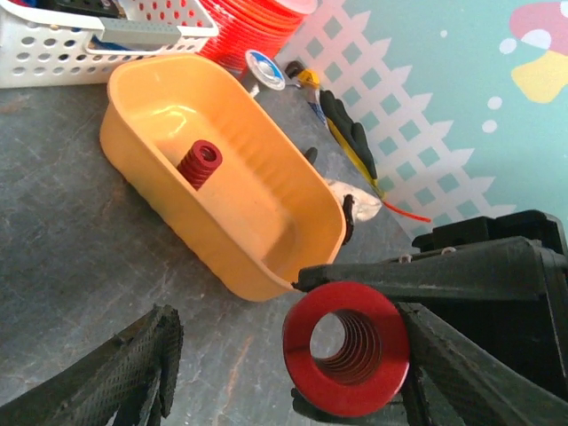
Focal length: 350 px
> How much reach is still needed along the approach axis to get level with the large red spring seen at [201, 160]?
A. 0.056 metres
B. 0.210 metres
C. 0.029 metres
D. 0.109 metres
B.
> What's the depth to the white perforated basket seen at [48, 49]?
A. 0.154 metres
B. 0.251 metres
B.
> Whether the white perforated basket seen at [48, 49] is to the gripper's right.
A. Yes
B. No
B.
> Which way is the large red spring seen at [201, 160], left or right of the gripper jaws?
A. left
B. right
A.
> Where does the white perforated basket seen at [48, 49] lie vertically with respect to the gripper's line of approach, according to the wrist camera?
A. up by 0.074 metres
B. down by 0.074 metres
A.
